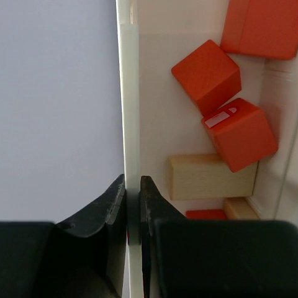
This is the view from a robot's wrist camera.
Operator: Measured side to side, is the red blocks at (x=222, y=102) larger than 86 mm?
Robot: no
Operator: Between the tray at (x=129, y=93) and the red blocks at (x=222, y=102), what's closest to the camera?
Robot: tray
